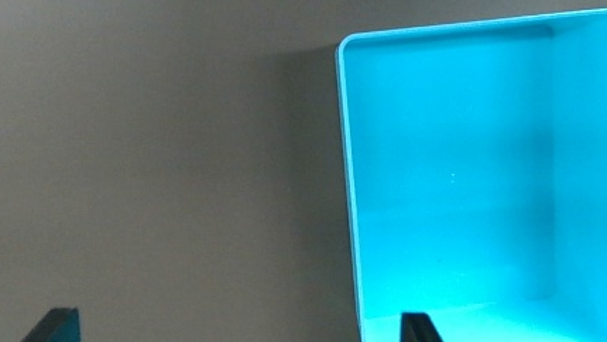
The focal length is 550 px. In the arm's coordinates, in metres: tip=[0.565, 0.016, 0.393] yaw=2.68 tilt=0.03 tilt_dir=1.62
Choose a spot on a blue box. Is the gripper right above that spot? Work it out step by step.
Blue box: at (483, 126)
Where the gripper would land: (260, 130)
Offset right in the picture ≈ 0.223 m
Offset up in the picture ≈ -0.001 m
Picture right, in the arm's axes = (cos(yaw), sin(yaw)) = (cos(2.68), sin(2.68)) = (-0.895, 0.445)
Picture up, in the arm's axes = (-sin(yaw), cos(yaw)) = (-0.445, -0.895)
Move = offset right * picture right + offset up * picture up = 0.223 * (-0.895, 0.445) + (-0.001) * (-0.445, -0.895) = (-0.199, 0.100) m
Target = tip + move = (0.565, 0.016) + (-0.199, 0.100) = (0.366, 0.116) m
Distance to move = sqrt((-0.199)^2 + 0.100^2) = 0.223 m
Lined up (within 0.02 m)? 0.223 >= 0.02, so no
